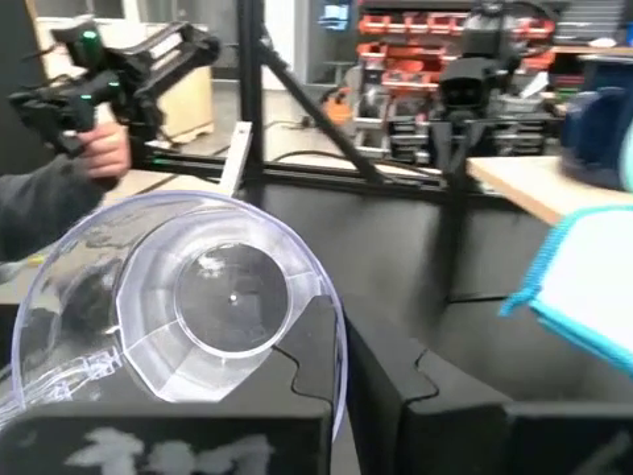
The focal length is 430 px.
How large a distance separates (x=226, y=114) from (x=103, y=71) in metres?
4.108

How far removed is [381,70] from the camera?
2222mm

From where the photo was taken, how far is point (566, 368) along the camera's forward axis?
0.370 metres

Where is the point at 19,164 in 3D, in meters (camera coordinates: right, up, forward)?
(-1.659, 0.408, 2.273)

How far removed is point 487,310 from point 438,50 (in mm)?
1954

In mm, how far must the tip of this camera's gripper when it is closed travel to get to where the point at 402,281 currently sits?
389

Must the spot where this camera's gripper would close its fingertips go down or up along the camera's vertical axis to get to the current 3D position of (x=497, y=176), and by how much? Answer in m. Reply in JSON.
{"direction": "up", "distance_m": 0.069}

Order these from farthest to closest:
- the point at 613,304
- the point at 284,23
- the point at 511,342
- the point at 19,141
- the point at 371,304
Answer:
the point at 284,23, the point at 19,141, the point at 371,304, the point at 511,342, the point at 613,304

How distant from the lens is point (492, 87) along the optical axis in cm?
49.3

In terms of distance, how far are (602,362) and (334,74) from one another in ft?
17.183

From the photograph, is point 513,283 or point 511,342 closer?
point 511,342

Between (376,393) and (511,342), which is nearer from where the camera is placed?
(376,393)

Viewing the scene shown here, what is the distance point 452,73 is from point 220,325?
1.462 ft

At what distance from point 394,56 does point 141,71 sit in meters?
1.699

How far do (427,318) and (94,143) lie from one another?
2.043 ft

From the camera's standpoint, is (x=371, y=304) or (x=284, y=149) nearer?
(x=371, y=304)

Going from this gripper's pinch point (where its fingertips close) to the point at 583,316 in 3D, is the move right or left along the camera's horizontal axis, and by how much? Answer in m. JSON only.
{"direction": "right", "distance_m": 0.132}

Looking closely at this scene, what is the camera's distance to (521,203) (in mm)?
328

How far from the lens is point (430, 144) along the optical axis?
0.524 meters

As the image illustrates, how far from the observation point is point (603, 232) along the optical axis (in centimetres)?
24.5

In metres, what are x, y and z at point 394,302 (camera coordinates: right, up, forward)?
(0.081, -0.068, 0.449)

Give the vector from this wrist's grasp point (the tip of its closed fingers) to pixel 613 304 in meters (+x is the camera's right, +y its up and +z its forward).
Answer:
(0.143, -0.014, 0.109)

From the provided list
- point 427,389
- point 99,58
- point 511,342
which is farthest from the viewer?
point 99,58

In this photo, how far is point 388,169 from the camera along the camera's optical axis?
30.08 inches

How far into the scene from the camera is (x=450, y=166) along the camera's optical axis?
497 millimetres

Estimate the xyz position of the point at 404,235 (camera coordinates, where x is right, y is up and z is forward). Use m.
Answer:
(0.119, 0.003, 0.595)

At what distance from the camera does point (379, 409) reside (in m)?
0.071
